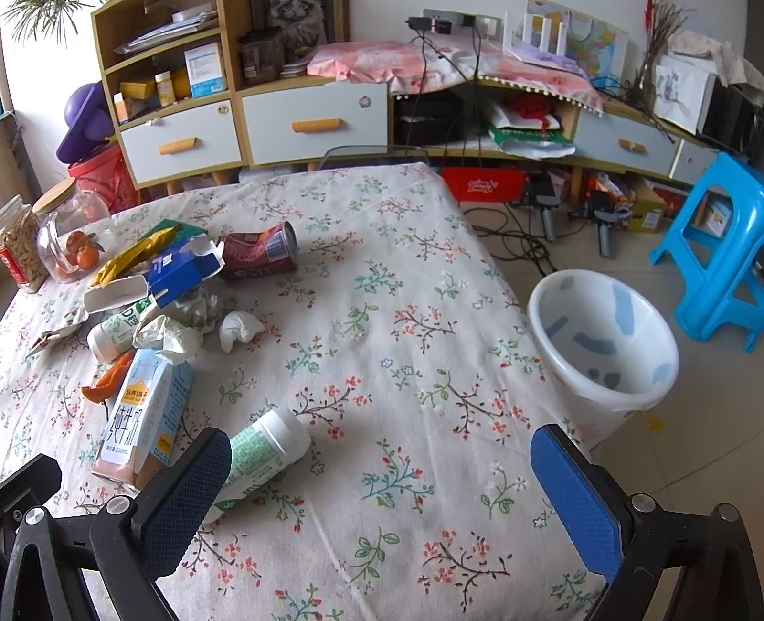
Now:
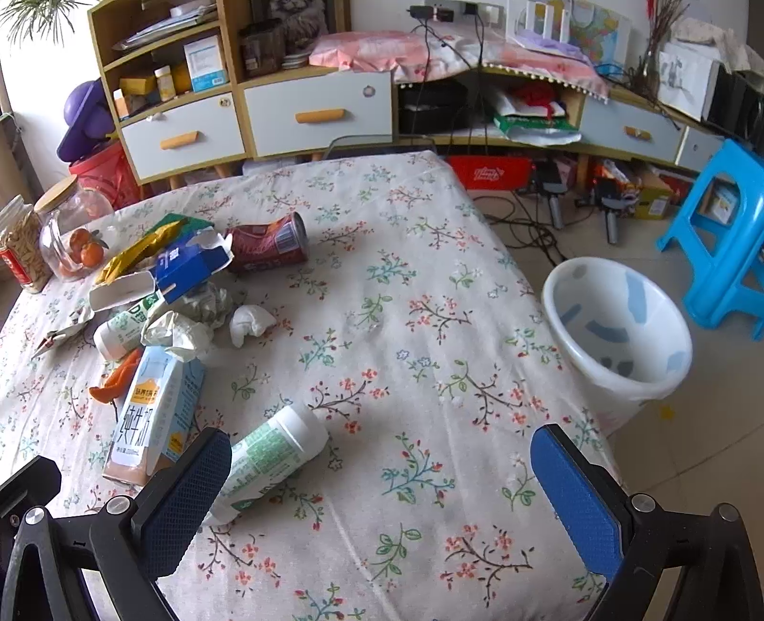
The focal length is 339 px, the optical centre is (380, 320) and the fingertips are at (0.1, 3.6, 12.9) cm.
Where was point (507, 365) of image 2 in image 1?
[489, 375]
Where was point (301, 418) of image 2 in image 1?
[284, 422]
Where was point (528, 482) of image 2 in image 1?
[507, 490]
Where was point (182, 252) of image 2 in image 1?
[175, 258]
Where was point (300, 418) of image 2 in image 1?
[284, 422]
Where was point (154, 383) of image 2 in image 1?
[145, 384]
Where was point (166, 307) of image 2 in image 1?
[158, 311]
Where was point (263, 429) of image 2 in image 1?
[247, 431]
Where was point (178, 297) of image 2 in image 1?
[170, 302]
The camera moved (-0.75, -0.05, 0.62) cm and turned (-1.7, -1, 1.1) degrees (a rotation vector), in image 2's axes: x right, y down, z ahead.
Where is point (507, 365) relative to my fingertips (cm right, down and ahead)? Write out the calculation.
In image 1: (489, 375)
Lens distortion: too large to triangulate
Depth by eye ≈ 25.3 cm
Right of the camera ≈ 10.0 cm
Down from the camera ≈ 3.6 cm
Offset = (right, down, depth) − fingertips = (10.0, 3.6, 25.3) − (0.1, 3.6, 12.9) = (9.9, 0.0, 12.4) cm
Would the fingertips close on that exact spot? no
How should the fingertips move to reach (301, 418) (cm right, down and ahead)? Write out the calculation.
In image 1: (284, 422)
Lens distortion: small
With the camera's turn undone = (284, 422) rotated by (1.7, 1, -1.1) degrees = (293, 412)
Disparity in x = 293 − 301 = -8 px, too small to triangulate
Depth by eye ≈ 20.5 cm
Right of the camera ≈ -5.1 cm
Down from the camera ≈ 6.2 cm
Offset = (right, down, depth) − fingertips = (-5.1, 6.2, 20.5) − (0.1, 3.6, 12.9) = (-5.2, 2.6, 7.6) cm
Would the fingertips close on that exact spot? no
